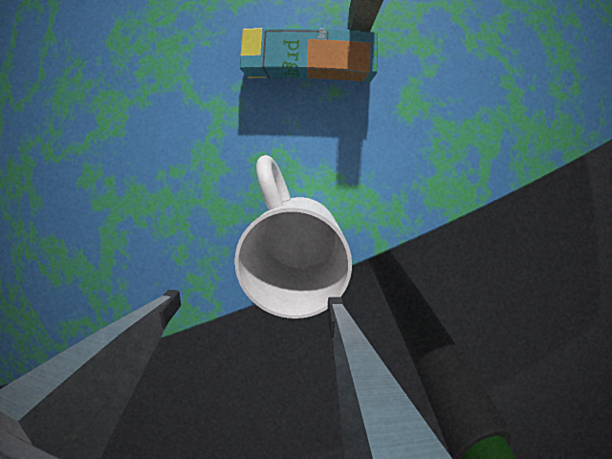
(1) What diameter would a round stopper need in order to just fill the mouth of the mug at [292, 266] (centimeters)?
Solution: 6.6 cm
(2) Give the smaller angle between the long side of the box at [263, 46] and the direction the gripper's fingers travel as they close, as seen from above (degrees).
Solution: 1 degree
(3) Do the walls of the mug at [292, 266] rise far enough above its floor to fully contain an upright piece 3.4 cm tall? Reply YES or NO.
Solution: YES
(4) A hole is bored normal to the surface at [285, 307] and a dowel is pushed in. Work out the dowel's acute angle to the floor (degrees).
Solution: 2 degrees
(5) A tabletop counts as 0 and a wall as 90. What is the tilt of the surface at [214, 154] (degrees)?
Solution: 0 degrees
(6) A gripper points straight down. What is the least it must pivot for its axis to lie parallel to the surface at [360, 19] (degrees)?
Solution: 0 degrees
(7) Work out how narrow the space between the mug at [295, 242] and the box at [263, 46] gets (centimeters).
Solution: 6.5 cm
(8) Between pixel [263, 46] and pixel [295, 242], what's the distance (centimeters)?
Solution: 15.7 cm
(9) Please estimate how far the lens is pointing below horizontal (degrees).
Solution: 76 degrees
